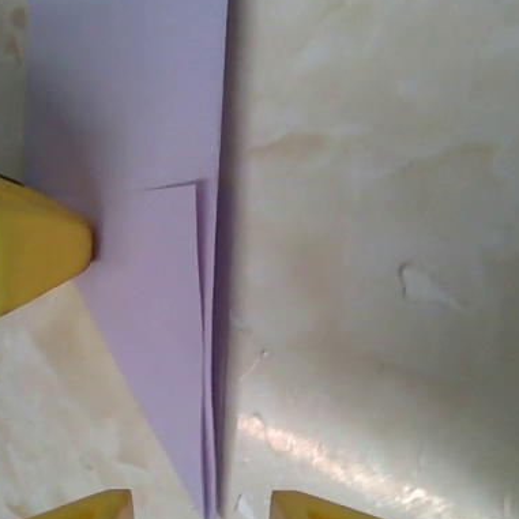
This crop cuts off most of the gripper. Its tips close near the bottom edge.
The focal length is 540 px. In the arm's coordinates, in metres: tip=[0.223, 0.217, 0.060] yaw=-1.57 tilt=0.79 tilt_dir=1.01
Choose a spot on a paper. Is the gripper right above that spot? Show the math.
Paper: at (127, 57)
Going straight down, the gripper lands at: (333, 448)
Gap right in the picture ~ -0.068 m
Gap up in the picture ~ 0.110 m
Picture right, in the arm's axes = (cos(yaw), sin(yaw)) = (cos(-1.57), sin(-1.57)) = (0.001, -1.000)
Picture up, in the arm's axes = (-sin(yaw), cos(yaw)) = (1.000, 0.001)
Move = gap right * picture right + gap up * picture up = -0.068 * (0.001, -1.000) + 0.110 * (1.000, 0.001) = (0.110, 0.068) m
Goal = tip + move = (0.223, 0.217) + (0.110, 0.068) = (0.333, 0.285) m
Length of the move = sqrt(0.110**2 + 0.068**2) = 0.129 m
Lined up (within 0.02 m)? 0.129 >= 0.02, so no
